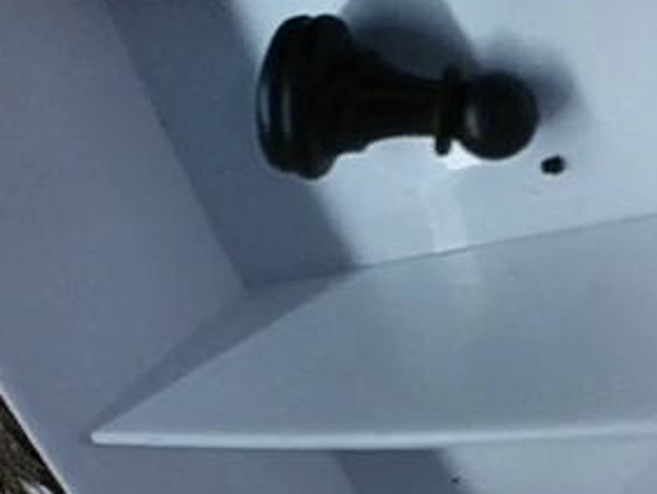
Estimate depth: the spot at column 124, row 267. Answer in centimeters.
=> About 9cm.
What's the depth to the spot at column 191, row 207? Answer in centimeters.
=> About 10cm.
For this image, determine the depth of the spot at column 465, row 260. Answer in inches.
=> About 3in.
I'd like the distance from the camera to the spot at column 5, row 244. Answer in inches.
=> About 3in.
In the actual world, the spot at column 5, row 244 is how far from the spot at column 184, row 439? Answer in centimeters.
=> About 3cm.
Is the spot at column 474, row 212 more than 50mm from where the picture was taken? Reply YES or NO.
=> YES.
